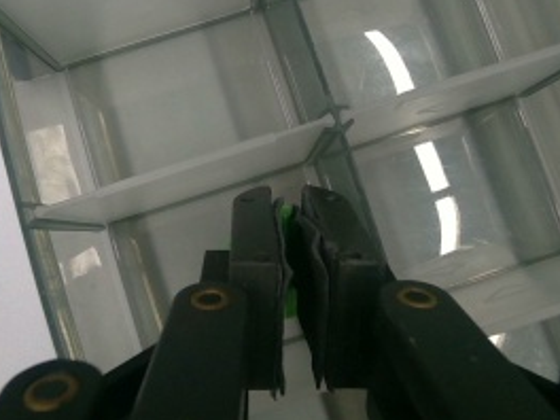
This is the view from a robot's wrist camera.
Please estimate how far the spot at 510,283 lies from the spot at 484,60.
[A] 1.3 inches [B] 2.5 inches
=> B
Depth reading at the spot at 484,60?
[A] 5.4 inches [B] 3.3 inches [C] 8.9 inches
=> A
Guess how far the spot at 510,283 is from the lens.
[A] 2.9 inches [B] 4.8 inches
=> B
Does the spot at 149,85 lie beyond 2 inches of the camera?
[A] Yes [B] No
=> A
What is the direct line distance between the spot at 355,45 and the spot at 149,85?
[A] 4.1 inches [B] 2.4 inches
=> B
